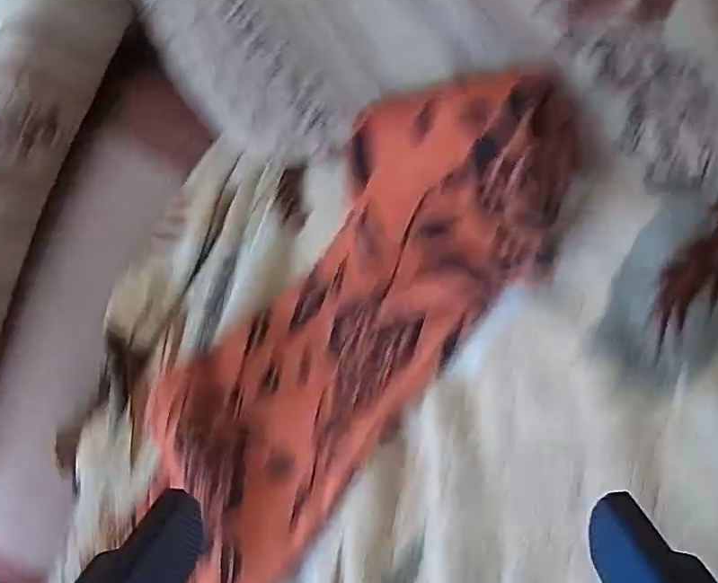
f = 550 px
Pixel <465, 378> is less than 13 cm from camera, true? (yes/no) No
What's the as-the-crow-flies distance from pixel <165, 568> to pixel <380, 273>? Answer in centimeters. 17.9
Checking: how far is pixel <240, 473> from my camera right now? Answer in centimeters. 26.3
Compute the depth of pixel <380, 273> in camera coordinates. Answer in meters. 0.250
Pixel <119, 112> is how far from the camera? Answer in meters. 0.579
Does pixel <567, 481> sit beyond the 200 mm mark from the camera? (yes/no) No
